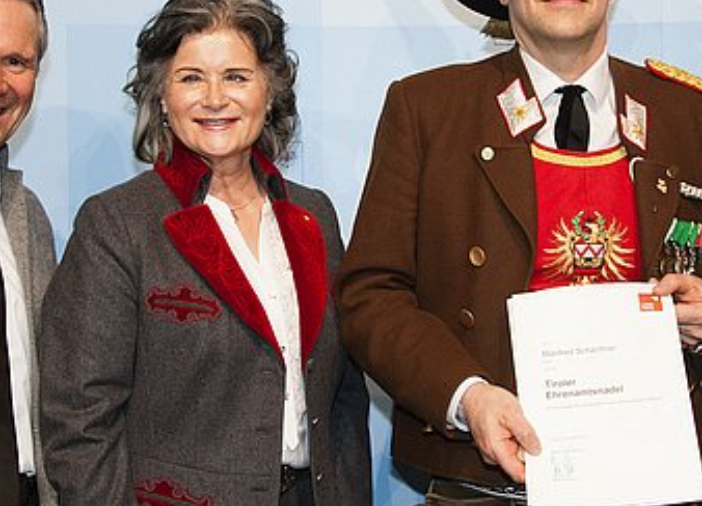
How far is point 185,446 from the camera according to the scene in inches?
92.9

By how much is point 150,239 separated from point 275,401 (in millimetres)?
397

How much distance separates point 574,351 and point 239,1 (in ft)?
3.32

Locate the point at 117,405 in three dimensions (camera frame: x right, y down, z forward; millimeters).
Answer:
(-440, 290, 2326)

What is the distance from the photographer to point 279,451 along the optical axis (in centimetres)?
236

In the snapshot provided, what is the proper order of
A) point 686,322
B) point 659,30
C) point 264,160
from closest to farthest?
point 686,322 < point 264,160 < point 659,30

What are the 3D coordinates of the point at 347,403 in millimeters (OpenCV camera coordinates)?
(-5, 326, 2614)

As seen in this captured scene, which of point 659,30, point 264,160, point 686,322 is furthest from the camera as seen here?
point 659,30

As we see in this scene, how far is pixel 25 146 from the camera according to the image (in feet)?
10.8

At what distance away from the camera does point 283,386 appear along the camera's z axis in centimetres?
237

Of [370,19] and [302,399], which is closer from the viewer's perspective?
[302,399]

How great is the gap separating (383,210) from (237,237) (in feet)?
1.04

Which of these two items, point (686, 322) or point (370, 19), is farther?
point (370, 19)

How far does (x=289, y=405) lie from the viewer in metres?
2.42

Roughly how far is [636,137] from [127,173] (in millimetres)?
1558

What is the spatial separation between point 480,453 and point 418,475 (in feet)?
3.03

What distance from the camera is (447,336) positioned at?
2.21m

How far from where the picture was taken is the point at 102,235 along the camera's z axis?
237 cm

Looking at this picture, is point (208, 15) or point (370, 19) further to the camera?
point (370, 19)

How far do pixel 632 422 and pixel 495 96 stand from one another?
713 mm

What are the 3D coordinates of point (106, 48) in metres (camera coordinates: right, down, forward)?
(-0.65, -0.55, 3.30)

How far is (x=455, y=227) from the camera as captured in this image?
2.32 metres

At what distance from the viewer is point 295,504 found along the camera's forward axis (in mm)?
2449
